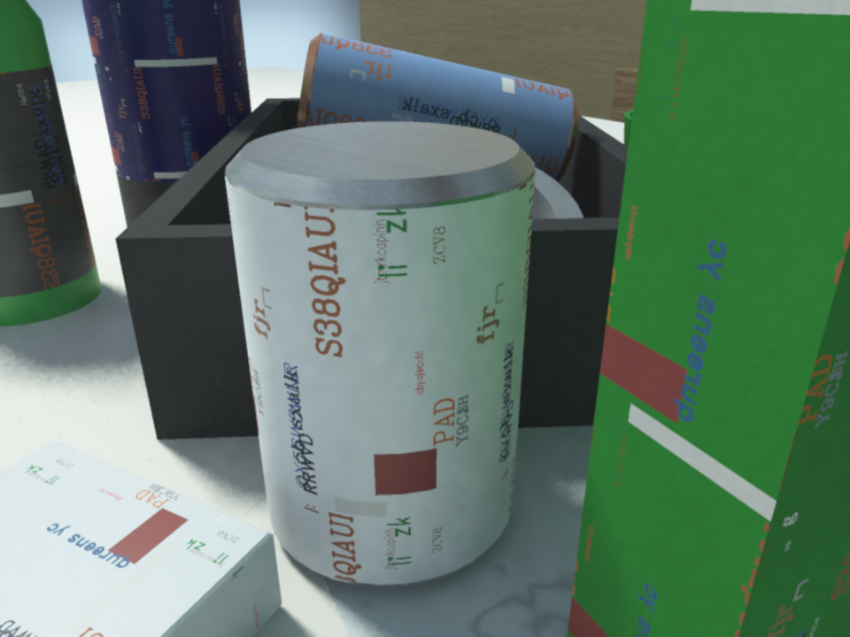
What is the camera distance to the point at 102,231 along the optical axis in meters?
0.454

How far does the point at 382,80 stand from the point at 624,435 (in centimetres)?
24.1

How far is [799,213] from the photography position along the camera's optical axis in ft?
0.272

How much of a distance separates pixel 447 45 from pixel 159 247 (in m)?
4.972

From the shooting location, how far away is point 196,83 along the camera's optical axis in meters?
0.392

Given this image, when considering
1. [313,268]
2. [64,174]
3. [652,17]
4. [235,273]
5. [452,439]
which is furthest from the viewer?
[64,174]

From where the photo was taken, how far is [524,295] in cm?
17.0

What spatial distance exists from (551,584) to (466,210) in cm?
10.7

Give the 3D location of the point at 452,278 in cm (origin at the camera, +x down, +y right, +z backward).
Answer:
(-0.8, 0.6, -14.4)

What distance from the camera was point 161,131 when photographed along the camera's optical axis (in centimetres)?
39.6

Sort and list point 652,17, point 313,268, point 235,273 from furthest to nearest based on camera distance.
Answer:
point 235,273
point 313,268
point 652,17

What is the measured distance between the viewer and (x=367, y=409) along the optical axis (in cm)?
15.4

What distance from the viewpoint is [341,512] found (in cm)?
16.9

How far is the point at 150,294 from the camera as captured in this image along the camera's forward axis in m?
0.219

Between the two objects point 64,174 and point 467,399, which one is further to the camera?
point 64,174

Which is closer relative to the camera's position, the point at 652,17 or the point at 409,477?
the point at 652,17

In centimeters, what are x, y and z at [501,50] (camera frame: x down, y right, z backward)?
(-174.4, 49.9, -446.9)

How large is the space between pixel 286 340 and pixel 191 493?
92 mm

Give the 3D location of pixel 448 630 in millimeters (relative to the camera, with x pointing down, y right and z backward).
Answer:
(78, 6, -171)

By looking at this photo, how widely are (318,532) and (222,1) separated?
1.083 ft

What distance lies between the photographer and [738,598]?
0.344ft

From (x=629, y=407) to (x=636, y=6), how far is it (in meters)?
4.125

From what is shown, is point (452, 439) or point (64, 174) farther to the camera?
point (64, 174)
